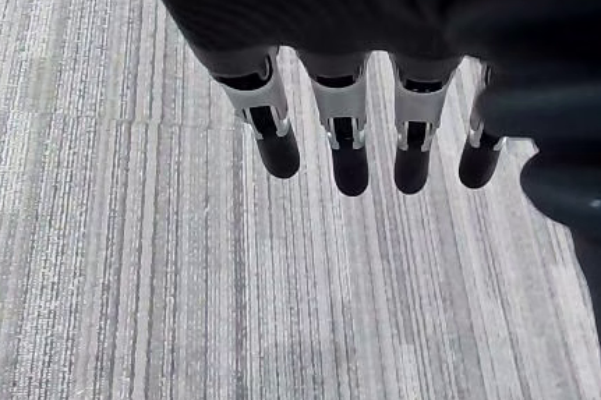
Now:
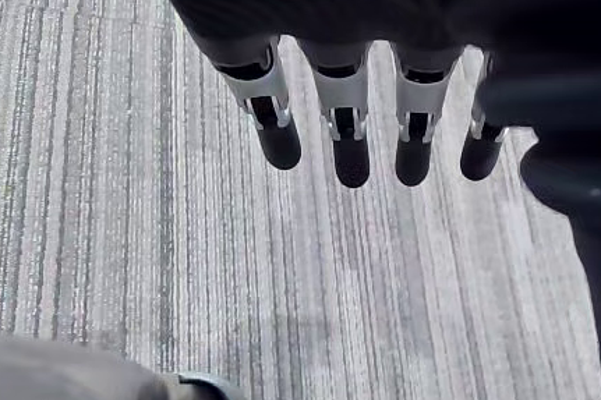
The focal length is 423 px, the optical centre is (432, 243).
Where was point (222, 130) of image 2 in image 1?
[286, 217]
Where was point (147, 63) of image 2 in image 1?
[219, 161]
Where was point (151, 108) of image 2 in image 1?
[224, 202]
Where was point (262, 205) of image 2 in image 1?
[324, 286]
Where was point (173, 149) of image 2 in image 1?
[244, 240]
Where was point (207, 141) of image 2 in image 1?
[273, 229]
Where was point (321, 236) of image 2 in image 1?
[378, 312]
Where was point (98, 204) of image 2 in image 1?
[180, 297]
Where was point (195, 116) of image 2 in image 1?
[262, 206]
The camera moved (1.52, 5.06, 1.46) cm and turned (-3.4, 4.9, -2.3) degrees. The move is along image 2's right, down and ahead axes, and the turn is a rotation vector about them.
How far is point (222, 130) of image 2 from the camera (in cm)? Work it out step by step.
Match in image 1: (286, 217)
Lens distortion: small
Corrected for the turn = (286, 217) rotated by (3.4, -4.9, 2.3) degrees = (245, 184)
Parallax in y = 184 - 130 = 54 px
Pixels from centre = 184 - 243 = -59 px
Depth = (focal length * move down - pixels from centre * move ahead) / parallax = (423 * 5.06 - (-59) * 1.46) / 54 = (2140.38 - (-86.14)) / 54 = 2226.52 / 54 = 41.2 cm
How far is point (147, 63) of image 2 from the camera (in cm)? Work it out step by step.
Match in image 1: (219, 161)
Lens distortion: small
Corrected for the turn = (219, 161) rotated by (3.4, -4.9, 2.3) degrees = (172, 120)
Parallax in y = 120 - 63 = 57 px
Pixels from centre = 120 - 243 = -123 px
Depth = (focal length * move down - pixels from centre * move ahead) / parallax = (423 * 5.06 - (-123) * 1.46) / 57 = (2140.38 - (-179.58)) / 57 = 2319.96 / 57 = 40.7 cm
